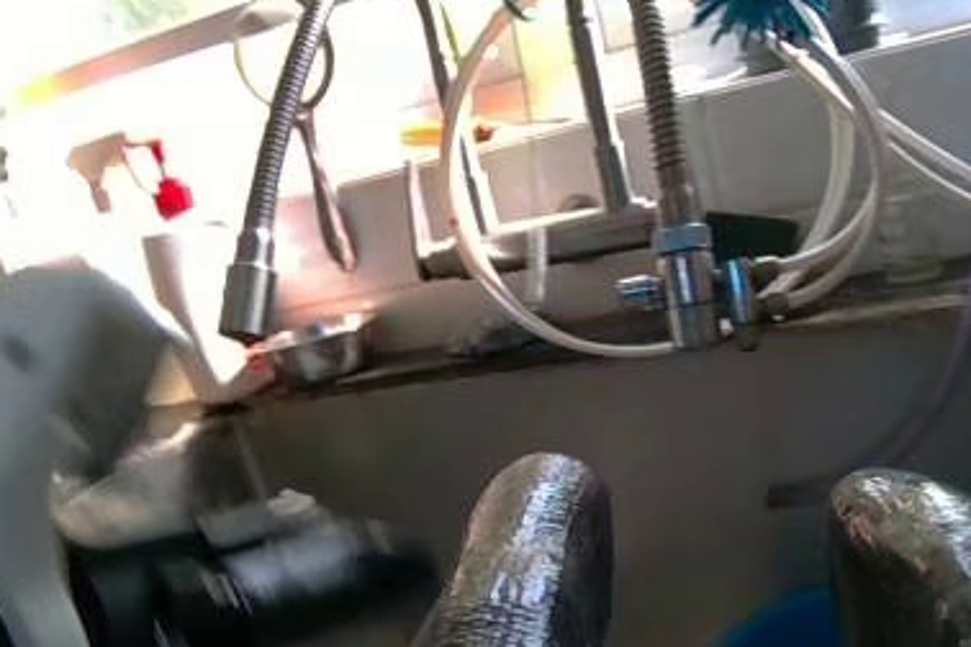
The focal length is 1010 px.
Input: Measure the small steel bowl at (314, 353) for me, longest side. Measure in mm.
Output: 73 millimetres
Input: Give me the depth of the small steel bowl at (314, 353). Measure in mm.
Output: 711 millimetres
Input: gripper aperture needed for the small steel bowl at (314, 353)? Measure in mm.
Output: 45 millimetres
